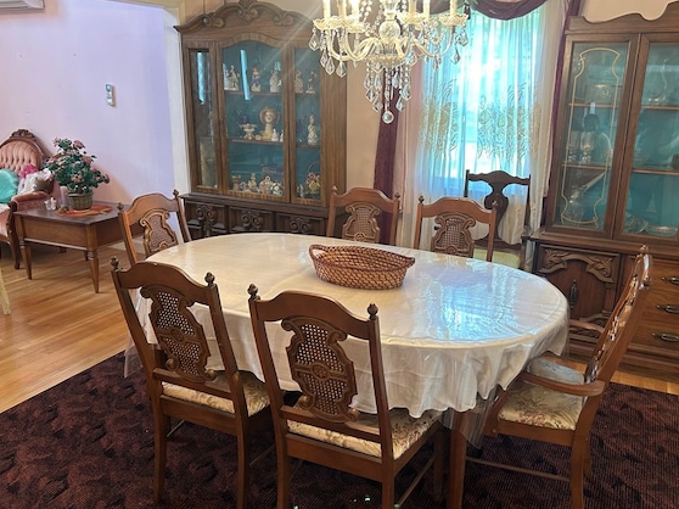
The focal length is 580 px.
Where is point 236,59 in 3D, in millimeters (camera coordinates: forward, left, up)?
(4143, 729, 1387)

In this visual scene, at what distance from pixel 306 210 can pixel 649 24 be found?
2294mm

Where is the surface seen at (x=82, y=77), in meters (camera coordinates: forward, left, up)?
(5.34, 2.33, 1.61)

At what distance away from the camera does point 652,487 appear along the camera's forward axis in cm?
233

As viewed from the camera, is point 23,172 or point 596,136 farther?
point 23,172

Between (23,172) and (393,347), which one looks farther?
(23,172)

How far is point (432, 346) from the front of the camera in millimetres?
1846

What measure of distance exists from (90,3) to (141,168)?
148 centimetres

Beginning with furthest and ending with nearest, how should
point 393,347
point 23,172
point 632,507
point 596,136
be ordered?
point 23,172, point 596,136, point 632,507, point 393,347

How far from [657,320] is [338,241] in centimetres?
180

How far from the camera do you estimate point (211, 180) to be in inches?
177

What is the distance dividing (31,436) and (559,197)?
2970 mm

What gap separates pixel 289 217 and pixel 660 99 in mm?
2389

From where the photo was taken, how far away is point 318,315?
1.62 m

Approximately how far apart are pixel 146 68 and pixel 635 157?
3.89 meters

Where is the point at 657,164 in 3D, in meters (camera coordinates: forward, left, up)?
(3.13, -1.74, 0.49)

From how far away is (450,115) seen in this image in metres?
3.72

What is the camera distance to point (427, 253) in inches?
111

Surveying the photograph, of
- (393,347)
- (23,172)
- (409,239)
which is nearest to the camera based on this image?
(393,347)

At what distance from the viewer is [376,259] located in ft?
8.35

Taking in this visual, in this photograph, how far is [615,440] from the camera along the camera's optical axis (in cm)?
263

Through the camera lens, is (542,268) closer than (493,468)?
No

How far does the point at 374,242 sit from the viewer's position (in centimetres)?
319
